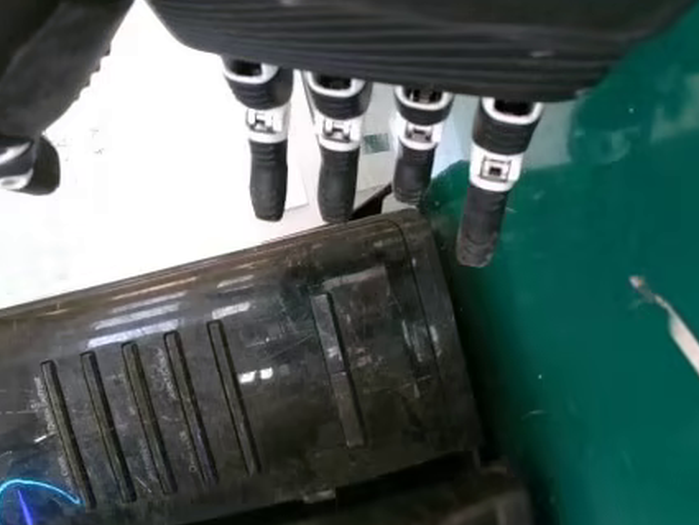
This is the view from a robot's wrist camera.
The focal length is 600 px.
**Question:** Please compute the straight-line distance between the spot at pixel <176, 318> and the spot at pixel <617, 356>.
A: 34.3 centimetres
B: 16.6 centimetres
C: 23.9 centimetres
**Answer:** B

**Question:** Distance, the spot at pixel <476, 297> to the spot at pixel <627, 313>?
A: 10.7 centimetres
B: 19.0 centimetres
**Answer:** A

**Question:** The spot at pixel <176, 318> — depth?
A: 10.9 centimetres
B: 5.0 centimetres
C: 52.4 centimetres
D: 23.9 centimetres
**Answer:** D

